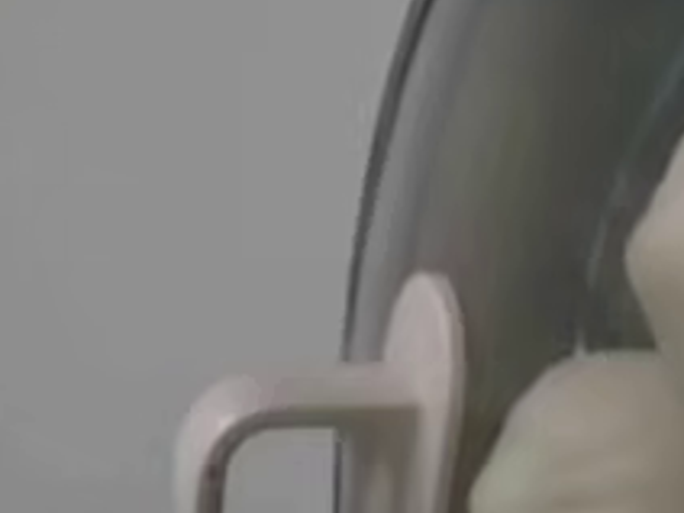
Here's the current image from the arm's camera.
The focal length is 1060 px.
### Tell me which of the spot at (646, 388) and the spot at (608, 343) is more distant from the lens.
The spot at (608, 343)

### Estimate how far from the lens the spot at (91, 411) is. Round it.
52 centimetres

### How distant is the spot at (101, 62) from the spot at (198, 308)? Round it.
13 centimetres

